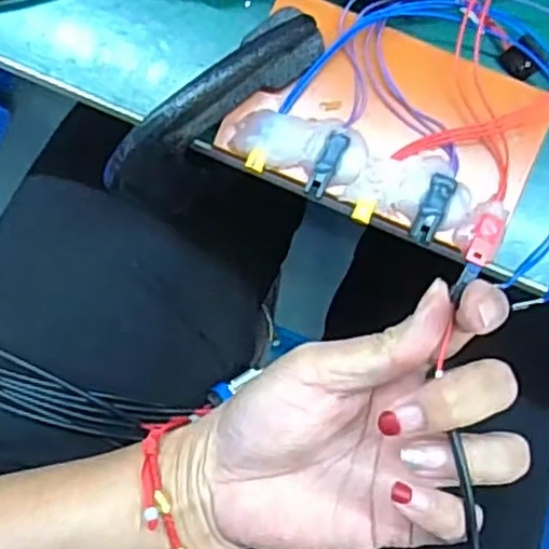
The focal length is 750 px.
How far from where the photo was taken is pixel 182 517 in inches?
12.09

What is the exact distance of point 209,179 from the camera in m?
0.41

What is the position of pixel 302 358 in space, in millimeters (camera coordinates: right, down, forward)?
(11, 33, 293)

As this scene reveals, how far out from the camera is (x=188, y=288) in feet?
1.44

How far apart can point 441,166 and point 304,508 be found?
0.14 metres

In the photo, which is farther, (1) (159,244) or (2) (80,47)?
(1) (159,244)

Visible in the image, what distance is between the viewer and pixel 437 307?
27.4 cm

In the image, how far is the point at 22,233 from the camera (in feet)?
1.43

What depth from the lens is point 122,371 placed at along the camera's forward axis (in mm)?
429

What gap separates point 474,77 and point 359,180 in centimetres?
5.8

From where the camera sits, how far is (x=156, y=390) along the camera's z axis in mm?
436

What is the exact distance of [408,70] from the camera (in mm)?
287

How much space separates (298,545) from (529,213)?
0.523 feet

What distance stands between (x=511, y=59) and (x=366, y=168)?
7.5 cm

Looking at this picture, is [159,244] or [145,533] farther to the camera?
[159,244]

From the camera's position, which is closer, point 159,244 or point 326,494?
point 326,494

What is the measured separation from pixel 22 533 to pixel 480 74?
0.25 meters

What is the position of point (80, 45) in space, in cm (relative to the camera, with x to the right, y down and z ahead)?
(-8.0, -9.4, 30.6)

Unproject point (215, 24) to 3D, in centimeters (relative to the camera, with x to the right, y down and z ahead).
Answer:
(-2.4, -10.3, 30.5)

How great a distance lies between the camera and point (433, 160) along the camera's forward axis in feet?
0.94

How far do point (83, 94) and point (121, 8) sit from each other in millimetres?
39
